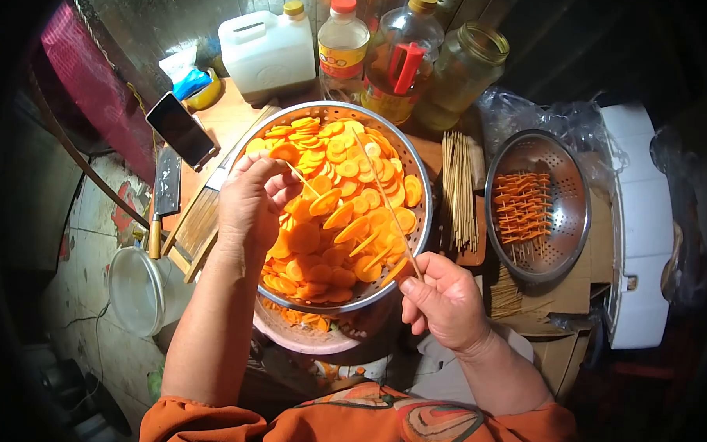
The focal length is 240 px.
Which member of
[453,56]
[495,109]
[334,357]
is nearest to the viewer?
[453,56]

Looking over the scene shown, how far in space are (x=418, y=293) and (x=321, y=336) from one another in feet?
1.451

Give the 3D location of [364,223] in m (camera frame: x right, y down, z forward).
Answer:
(0.011, 0.003, 0.251)

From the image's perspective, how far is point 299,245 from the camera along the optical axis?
362 millimetres

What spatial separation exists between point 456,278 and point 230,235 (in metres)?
0.225

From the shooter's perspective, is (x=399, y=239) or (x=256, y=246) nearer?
(x=256, y=246)

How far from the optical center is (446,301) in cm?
20.4

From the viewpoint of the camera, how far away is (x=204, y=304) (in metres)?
0.192

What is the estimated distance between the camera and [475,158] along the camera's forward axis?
45.4 centimetres

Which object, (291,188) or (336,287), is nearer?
(291,188)

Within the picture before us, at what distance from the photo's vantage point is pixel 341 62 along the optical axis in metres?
0.300

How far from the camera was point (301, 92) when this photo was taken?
0.451 m

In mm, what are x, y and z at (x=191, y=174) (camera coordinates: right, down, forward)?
(-363, -99, 440)

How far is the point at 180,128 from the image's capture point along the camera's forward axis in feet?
2.577

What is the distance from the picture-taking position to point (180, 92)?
1.260 feet

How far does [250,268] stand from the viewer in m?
0.229

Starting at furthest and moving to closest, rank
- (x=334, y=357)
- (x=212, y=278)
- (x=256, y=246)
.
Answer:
(x=334, y=357) > (x=256, y=246) > (x=212, y=278)

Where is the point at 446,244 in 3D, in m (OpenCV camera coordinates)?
(0.179, 0.047, 0.440)

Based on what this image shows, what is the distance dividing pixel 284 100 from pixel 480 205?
1.584 ft

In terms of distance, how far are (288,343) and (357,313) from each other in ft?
0.616

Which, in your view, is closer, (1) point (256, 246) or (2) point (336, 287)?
(1) point (256, 246)

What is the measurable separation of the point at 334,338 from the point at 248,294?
0.393m

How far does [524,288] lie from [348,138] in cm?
75.0
